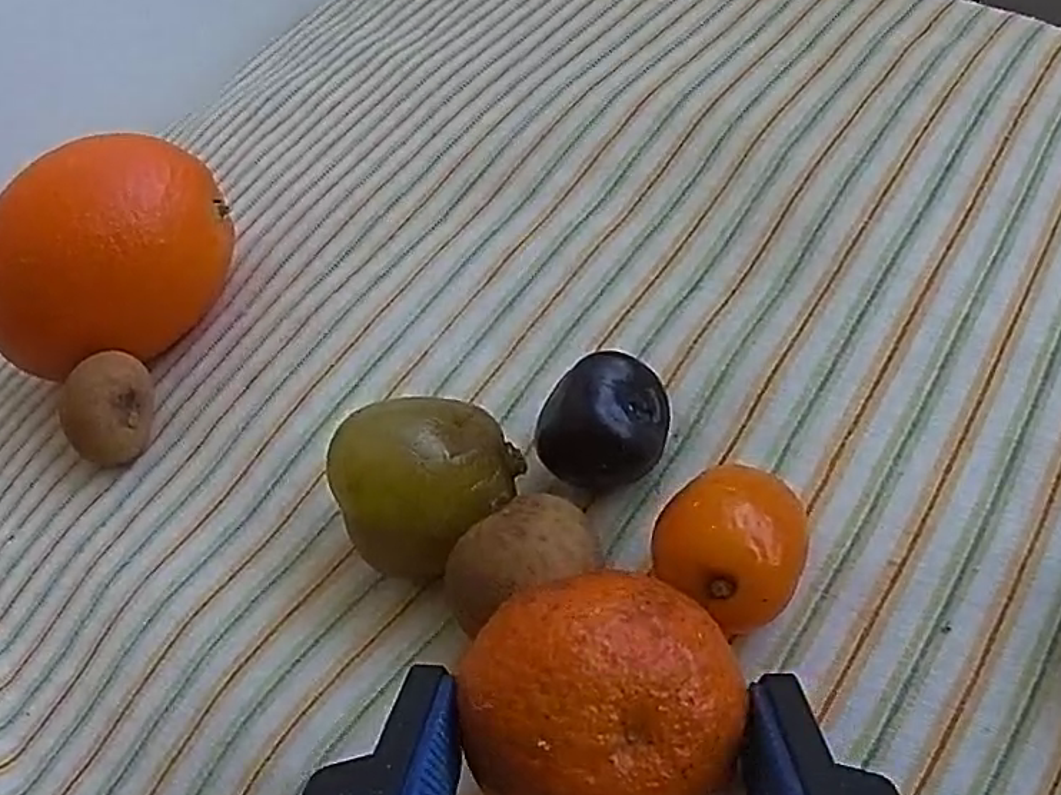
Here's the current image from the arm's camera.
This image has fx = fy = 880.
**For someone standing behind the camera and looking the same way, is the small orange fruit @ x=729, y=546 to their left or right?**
right

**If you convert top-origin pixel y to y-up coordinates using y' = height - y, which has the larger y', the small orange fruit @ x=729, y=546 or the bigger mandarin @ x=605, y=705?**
the small orange fruit

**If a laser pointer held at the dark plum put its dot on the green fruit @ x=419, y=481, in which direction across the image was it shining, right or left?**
left

